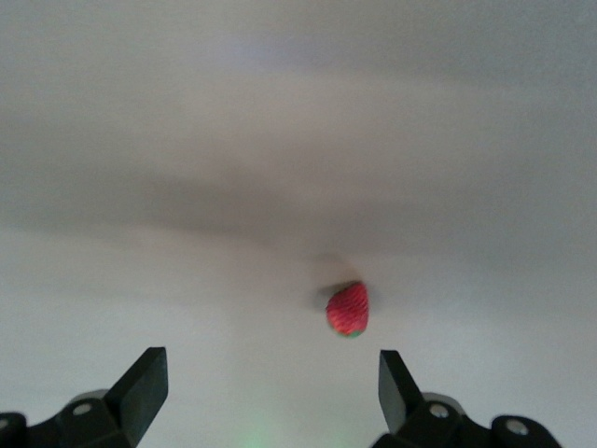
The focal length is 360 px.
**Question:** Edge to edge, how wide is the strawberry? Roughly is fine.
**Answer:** 30 mm

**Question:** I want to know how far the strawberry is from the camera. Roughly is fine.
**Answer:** 250 mm

